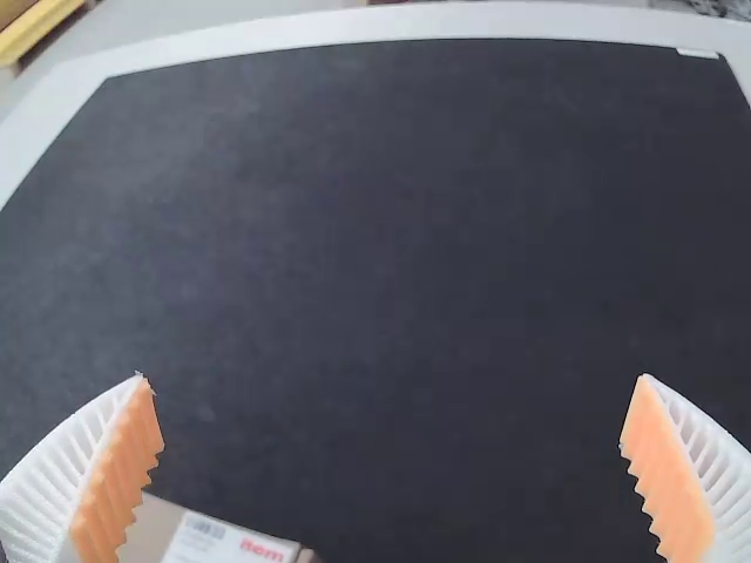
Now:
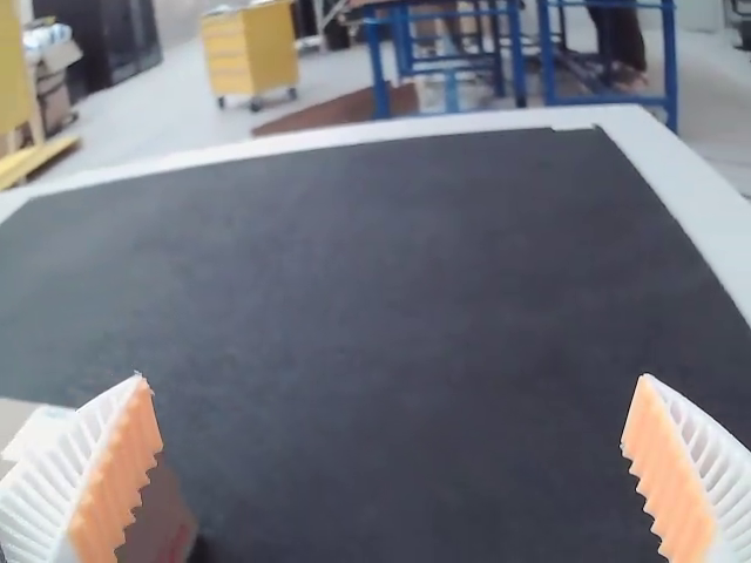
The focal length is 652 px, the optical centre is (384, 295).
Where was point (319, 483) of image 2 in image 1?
[456, 541]
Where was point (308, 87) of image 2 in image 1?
out of view
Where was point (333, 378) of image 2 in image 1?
[468, 406]
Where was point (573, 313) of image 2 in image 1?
[699, 346]
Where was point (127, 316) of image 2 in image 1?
[233, 280]
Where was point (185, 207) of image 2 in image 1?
[284, 111]
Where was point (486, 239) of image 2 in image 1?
[618, 218]
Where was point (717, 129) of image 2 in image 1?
out of view
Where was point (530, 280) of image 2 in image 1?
[662, 290]
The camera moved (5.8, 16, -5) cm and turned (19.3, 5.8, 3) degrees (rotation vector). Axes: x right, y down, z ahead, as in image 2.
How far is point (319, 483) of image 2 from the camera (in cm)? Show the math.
Match in image 1: (456, 541)
Lens distortion: too large to triangulate
Estimated depth ≈ 35.7 cm
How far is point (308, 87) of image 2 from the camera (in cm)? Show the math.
Match in image 1: out of view, so can't triangulate
Estimated depth ≈ 397.6 cm
